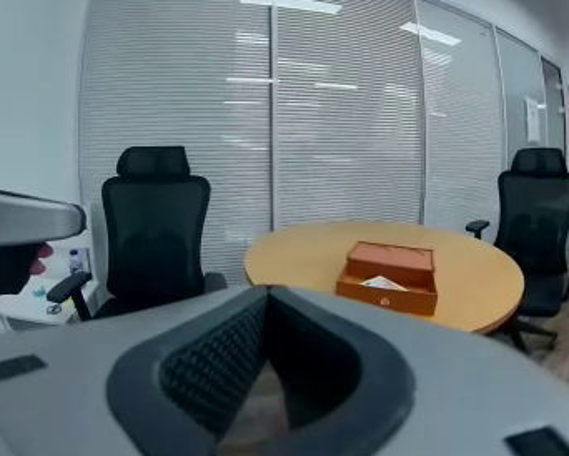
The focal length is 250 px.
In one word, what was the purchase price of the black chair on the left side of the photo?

Unknown

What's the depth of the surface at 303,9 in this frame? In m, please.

around 1.13m

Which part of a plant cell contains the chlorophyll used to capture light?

Chlorophyll is contained in the chloroplasts.

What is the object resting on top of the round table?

It is a reddish-brown box with its lid open.

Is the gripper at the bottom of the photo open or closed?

It appears closed.

